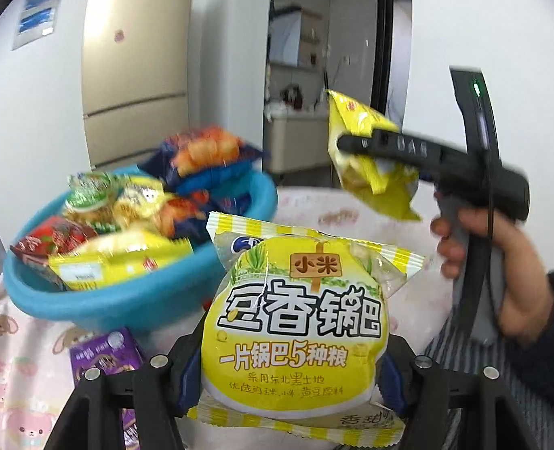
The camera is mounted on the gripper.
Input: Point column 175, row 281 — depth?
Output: Measured from the camera, point column 175, row 281 is 14.8 cm away.
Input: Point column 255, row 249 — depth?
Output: Measured from the camera, point column 255, row 249 is 9.4 cm away.
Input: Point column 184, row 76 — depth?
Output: Measured from the camera, point column 184, row 76 is 100.1 cm away.
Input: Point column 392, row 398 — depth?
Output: Measured from the camera, point column 392, row 398 is 5.8 cm away.
